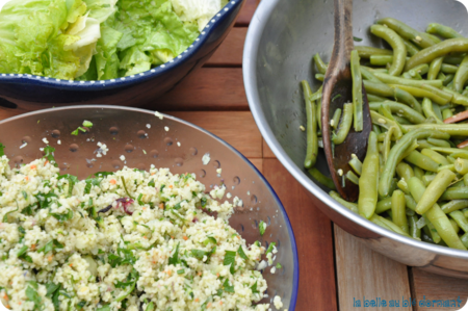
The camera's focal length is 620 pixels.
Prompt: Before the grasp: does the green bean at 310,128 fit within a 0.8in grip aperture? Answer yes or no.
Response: yes

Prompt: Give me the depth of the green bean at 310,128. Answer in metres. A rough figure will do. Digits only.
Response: 0.59

